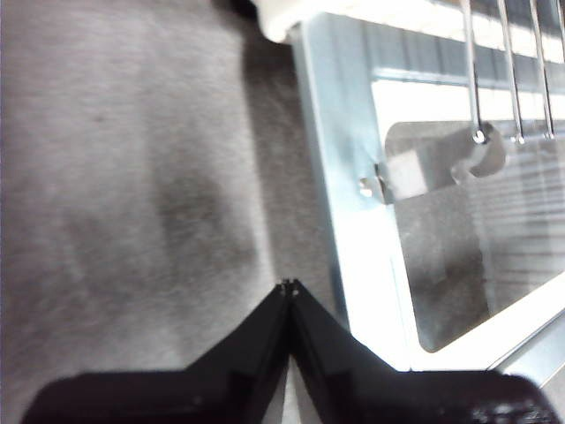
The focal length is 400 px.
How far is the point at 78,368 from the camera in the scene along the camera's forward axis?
0.12 metres

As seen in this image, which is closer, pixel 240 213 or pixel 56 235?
pixel 56 235

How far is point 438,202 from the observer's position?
0.707 ft

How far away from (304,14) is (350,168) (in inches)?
2.29

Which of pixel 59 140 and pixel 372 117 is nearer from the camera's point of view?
pixel 59 140

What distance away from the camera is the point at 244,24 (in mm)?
169

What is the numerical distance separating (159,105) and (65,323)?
0.08 metres

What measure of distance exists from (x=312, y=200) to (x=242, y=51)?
0.07 metres

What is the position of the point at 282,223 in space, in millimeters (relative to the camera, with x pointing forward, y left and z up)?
(173, 3, -4)

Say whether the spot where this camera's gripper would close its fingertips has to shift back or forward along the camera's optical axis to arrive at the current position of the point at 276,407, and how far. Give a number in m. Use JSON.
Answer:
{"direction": "back", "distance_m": 0.025}

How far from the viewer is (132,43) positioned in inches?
5.60

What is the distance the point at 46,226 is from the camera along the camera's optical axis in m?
0.12

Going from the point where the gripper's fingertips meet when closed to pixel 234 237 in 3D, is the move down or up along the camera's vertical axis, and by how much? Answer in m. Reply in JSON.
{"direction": "up", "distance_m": 0.020}

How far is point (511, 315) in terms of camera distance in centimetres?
23.4

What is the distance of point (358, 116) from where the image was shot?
160 mm

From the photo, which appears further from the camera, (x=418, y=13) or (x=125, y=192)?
(x=418, y=13)

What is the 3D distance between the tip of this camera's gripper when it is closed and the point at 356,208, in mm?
50

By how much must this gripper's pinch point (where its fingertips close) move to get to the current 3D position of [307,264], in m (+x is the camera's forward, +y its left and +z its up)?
(0.056, -0.007, 0.006)

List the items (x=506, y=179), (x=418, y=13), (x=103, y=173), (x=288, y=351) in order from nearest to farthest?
1. (x=288, y=351)
2. (x=103, y=173)
3. (x=418, y=13)
4. (x=506, y=179)

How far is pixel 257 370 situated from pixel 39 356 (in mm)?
80

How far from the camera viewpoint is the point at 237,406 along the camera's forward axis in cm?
6.1

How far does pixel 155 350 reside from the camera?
138 millimetres

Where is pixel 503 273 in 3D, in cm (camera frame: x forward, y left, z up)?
(24.3, -12.9, -3.7)

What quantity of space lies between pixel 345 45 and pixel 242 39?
0.142 feet

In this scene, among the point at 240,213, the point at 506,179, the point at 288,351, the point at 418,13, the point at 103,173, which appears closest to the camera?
the point at 288,351

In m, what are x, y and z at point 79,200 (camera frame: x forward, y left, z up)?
(0.128, 0.067, 0.004)

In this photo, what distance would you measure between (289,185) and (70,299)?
94 millimetres
